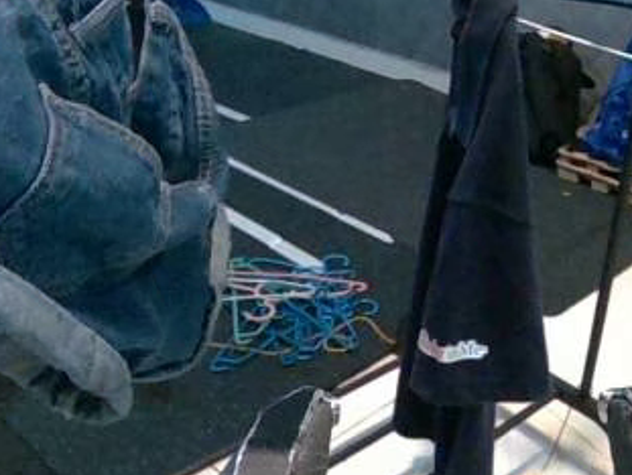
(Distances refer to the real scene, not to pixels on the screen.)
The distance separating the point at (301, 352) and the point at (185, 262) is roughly 0.816 m.
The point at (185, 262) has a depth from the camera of 0.556 m.
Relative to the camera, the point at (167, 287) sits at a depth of 0.545 m.
